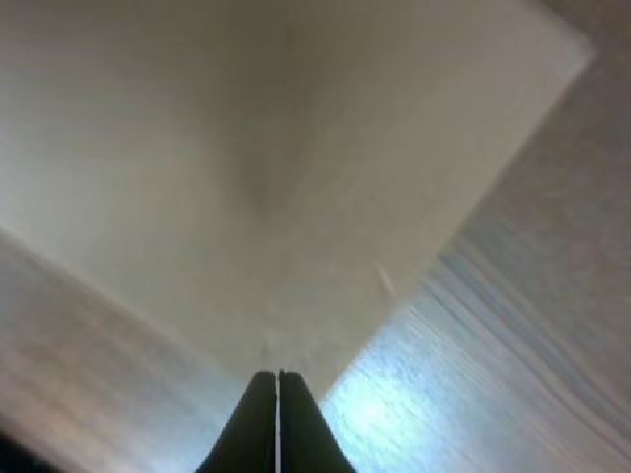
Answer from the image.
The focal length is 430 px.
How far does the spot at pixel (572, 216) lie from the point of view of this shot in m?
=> 0.235
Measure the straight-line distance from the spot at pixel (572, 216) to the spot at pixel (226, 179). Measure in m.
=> 0.187
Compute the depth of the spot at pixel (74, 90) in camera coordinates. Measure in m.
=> 0.226
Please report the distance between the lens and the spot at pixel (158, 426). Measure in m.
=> 0.302
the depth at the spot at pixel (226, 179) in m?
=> 0.241
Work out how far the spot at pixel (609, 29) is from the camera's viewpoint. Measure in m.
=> 0.205
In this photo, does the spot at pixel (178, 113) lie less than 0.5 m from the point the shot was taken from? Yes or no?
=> Yes
